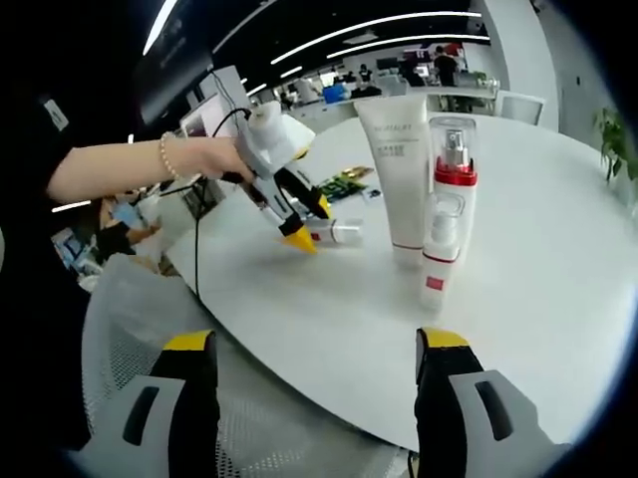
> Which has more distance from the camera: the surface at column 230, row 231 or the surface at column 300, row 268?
Farther: the surface at column 230, row 231
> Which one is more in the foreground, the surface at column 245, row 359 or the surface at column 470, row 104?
The surface at column 245, row 359 is the nearer one.
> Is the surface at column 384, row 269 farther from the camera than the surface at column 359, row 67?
no
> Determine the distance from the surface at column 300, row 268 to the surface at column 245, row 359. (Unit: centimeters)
About 15.1 centimeters, straight-line.
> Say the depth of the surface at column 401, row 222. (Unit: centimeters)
It's 20.3 centimeters away.
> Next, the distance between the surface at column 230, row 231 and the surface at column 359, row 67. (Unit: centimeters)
556.1 centimeters
